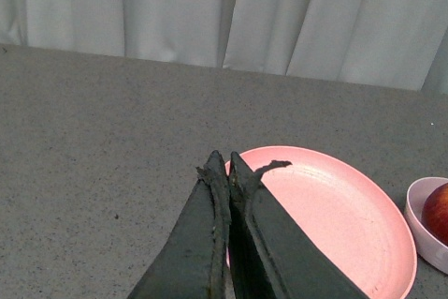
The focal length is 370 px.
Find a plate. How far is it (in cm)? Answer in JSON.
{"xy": [346, 214], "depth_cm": 44.9}
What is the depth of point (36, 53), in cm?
75.1
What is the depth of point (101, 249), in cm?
39.7
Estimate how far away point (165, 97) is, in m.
0.647
